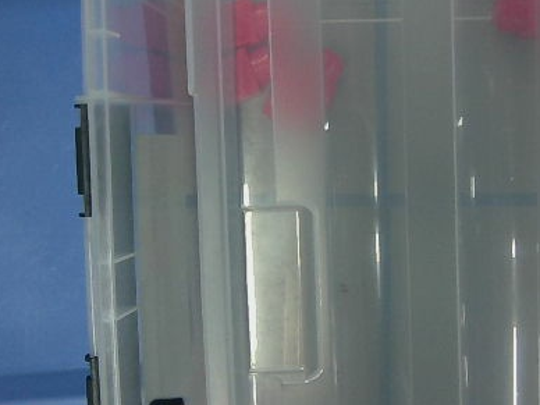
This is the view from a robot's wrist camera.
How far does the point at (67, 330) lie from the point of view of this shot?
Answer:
Roughly 0.475 m.
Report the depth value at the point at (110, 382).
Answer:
It's about 0.260 m away.
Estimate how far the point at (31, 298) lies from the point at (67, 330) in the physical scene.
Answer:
0.034 m
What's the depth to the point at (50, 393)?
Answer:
Somewhere near 0.461 m.
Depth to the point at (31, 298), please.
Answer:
Somewhere near 0.476 m.
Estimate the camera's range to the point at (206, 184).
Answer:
Close to 0.243 m.
